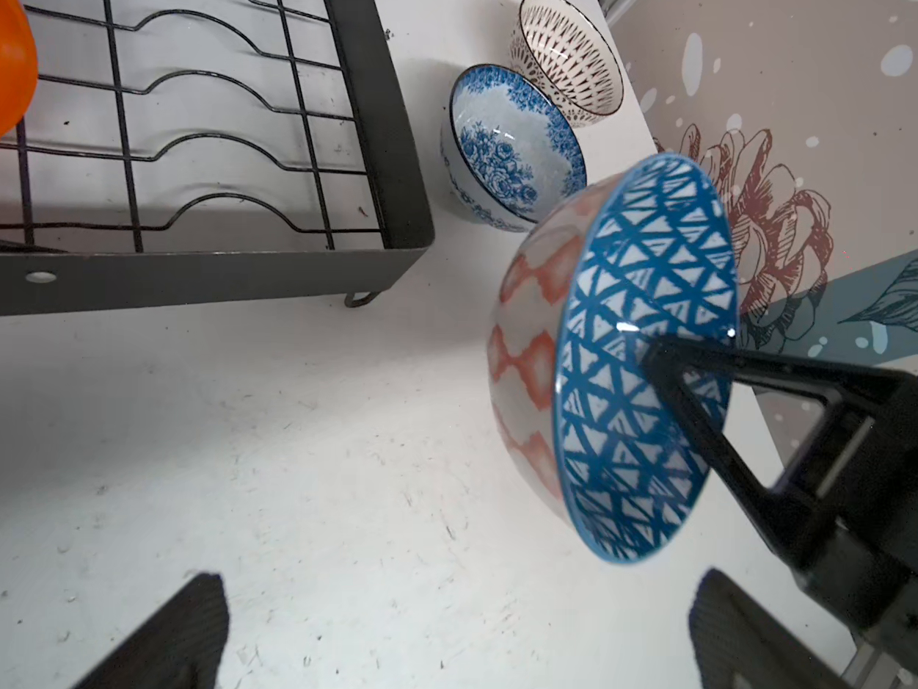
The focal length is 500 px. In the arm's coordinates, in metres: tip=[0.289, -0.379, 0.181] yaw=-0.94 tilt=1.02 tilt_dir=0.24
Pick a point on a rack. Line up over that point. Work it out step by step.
Rack: pixel (137, 293)
Spot straight below the gripper: (250, 578)
Error right in the image ~ -0.068 m
Error up in the image ~ 0.098 m
Image right, in the arm's axes = (cos(yaw), sin(yaw)) = (cos(-0.94), sin(-0.94)) = (0.590, -0.808)
Image up, in the arm's axes = (-sin(yaw), cos(yaw)) = (0.808, 0.590)
Move = error right * image right + error up * image up = -0.068 * (0.590, -0.808) + 0.098 * (0.808, 0.590) = (0.039, 0.113) m
Goal = tip + move = (0.289, -0.379) + (0.039, 0.113) = (0.328, -0.266) m
Length of the move = sqrt(0.039**2 + 0.113**2) = 0.120 m
Lined up already (within 0.02 m)? 0.120 >= 0.02, so no
